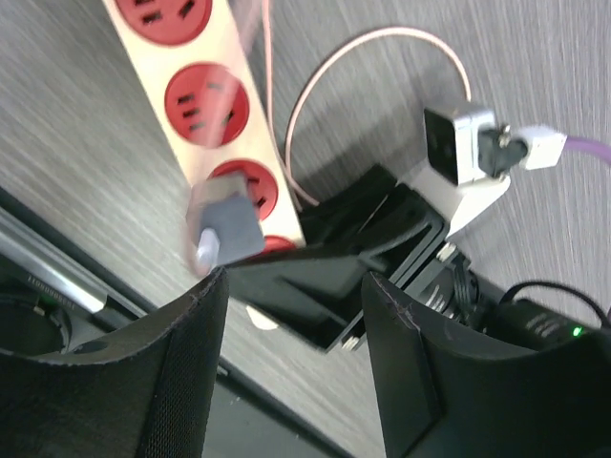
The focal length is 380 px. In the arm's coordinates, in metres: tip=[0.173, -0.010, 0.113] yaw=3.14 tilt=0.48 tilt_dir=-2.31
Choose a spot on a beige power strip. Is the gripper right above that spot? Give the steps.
Beige power strip: at (158, 62)
Spot straight below the gripper: (263, 216)
Offset right in the picture: about -0.038 m
Offset up in the picture: about 0.075 m
Picture right, in the arm's axes = (cos(yaw), sin(yaw)) = (cos(3.14), sin(3.14)) = (-1.000, 0.002)
Picture up, in the arm's axes = (-sin(yaw), cos(yaw)) = (-0.002, -1.000)
Move = offset right * picture right + offset up * picture up = -0.038 * (-1.000, 0.002) + 0.075 * (-0.002, -1.000) = (0.038, -0.075) m
New position = tip + move = (0.173, -0.010) + (0.038, -0.075) = (0.211, -0.085) m
Distance to move = sqrt(0.038^2 + (-0.075)^2) = 0.084 m
Lined up (within 0.02 m)? 0.084 >= 0.02, so no
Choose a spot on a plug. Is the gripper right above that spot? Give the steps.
Plug: at (544, 142)
Spot straight below the gripper: (263, 216)
Offset right in the picture: about 0.132 m
Offset up in the picture: about 0.038 m
Picture right, in the arm's axes = (cos(yaw), sin(yaw)) = (cos(3.14), sin(3.14)) = (-1.000, 0.002)
Picture up, in the arm's axes = (-sin(yaw), cos(yaw)) = (-0.002, -1.000)
Move = offset right * picture right + offset up * picture up = 0.132 * (-1.000, 0.002) + 0.038 * (-0.002, -1.000) = (-0.132, -0.038) m
New position = tip + move = (0.173, -0.010) + (-0.132, -0.038) = (0.041, -0.048) m
Distance to move = sqrt((-0.132)^2 + (-0.038)^2) = 0.137 m
Lined up (within 0.02 m)? 0.137 >= 0.02, so no
